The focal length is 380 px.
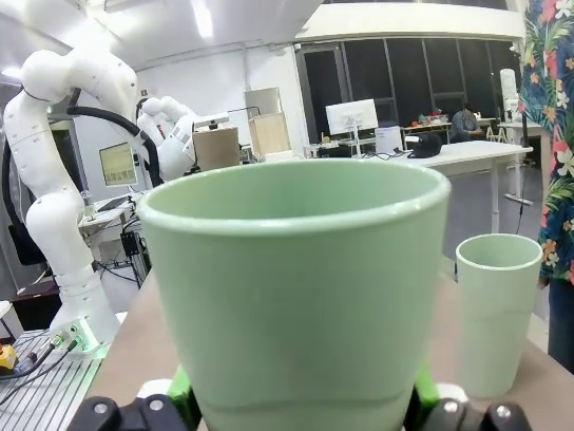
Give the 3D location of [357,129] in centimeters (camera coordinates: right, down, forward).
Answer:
(99.6, -122.4, 522.1)

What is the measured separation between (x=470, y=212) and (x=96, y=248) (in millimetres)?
3365

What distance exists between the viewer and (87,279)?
81.9 centimetres

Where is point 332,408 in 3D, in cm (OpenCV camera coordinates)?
(1.0, 4.1, 7.3)

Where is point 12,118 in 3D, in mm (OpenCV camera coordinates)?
(-612, -225, 671)

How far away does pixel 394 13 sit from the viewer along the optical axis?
511.8 cm

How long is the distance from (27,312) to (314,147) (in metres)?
4.456

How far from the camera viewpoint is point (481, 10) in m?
5.115

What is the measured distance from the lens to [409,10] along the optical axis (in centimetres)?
510.7

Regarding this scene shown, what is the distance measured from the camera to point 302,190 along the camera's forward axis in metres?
0.122

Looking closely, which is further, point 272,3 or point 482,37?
point 482,37

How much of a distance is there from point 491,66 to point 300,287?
6.955m

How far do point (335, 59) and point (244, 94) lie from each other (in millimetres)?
1482

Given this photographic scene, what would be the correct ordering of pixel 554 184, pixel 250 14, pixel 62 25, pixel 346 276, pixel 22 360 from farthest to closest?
pixel 250 14 → pixel 62 25 → pixel 22 360 → pixel 554 184 → pixel 346 276

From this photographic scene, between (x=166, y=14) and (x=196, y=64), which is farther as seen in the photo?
(x=196, y=64)

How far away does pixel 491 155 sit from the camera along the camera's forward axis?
1.833 meters

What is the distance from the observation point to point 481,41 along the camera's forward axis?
5374mm

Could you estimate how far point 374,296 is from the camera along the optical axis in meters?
0.065

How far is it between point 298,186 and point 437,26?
637.4 cm

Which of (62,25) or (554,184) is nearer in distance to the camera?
(554,184)

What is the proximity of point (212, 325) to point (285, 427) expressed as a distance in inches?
1.21

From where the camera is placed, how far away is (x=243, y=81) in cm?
527.2

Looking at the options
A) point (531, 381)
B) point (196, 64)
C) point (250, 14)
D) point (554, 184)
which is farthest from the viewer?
point (196, 64)
